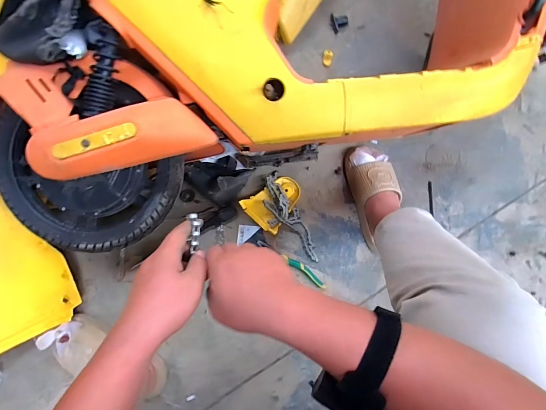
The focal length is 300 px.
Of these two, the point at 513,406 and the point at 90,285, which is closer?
the point at 513,406

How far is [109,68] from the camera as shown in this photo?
0.554 m

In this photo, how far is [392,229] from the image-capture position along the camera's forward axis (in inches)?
22.98

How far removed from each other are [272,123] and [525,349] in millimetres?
473

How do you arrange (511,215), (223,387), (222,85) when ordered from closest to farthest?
(222,85) → (223,387) → (511,215)

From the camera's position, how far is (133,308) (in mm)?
289

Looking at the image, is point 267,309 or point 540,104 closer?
point 267,309

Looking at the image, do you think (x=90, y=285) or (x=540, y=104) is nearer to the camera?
(x=90, y=285)

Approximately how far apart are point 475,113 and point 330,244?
422 mm

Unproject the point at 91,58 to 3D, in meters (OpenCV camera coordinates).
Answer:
(-0.336, -0.271, 0.553)

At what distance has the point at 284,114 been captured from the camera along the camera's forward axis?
1.854 feet

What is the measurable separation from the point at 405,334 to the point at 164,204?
527 mm

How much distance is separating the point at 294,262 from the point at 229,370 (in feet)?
0.985

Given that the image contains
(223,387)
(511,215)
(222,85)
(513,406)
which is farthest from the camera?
(511,215)

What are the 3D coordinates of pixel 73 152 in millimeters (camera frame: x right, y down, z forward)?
(-352, -92, 528)

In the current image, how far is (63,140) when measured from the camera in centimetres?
54.0

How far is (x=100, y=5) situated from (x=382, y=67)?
69.4cm

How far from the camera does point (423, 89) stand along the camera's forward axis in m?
0.564

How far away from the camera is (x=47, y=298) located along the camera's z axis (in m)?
0.728

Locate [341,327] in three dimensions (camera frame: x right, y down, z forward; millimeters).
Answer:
(59, 105, 257)

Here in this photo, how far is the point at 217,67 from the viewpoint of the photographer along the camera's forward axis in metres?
0.531

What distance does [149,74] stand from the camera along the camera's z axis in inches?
23.41

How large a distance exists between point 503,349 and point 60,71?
0.757 metres
